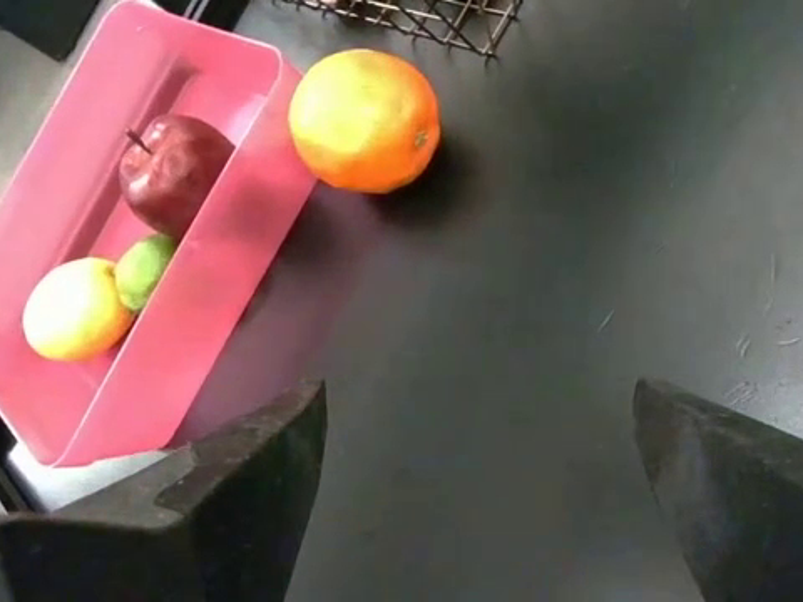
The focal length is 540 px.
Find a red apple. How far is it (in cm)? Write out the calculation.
Location: (176, 169)
Edges: (136, 216), (194, 119)
Span in pixels = √((194 − 136)² + (216 − 119)²) = 113 px
Real span ≈ 6.2 cm
Distance from the camera = focal length × real span ÷ span in pixels = 540 × 6.2 ÷ 113 = 29.6 cm
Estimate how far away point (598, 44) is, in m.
0.28
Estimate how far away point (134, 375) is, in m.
0.29
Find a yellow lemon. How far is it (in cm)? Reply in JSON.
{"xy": [76, 310], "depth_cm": 33.1}
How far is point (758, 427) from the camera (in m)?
0.08
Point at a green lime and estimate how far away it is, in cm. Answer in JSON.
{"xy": [144, 270], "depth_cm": 31.8}
